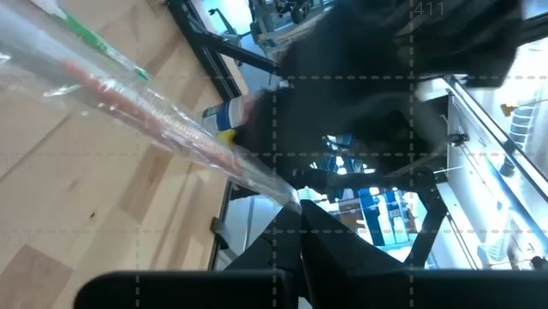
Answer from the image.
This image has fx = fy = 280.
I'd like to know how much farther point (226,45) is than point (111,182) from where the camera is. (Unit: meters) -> 0.256 m
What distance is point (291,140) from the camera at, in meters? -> 0.146 m
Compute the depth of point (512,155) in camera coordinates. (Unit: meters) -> 2.737 m
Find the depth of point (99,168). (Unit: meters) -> 0.288 m
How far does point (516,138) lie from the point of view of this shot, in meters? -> 2.843 m
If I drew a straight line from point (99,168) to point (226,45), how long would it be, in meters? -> 0.367 m
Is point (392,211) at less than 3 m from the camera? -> nope
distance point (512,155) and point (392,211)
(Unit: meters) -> 1.954 m
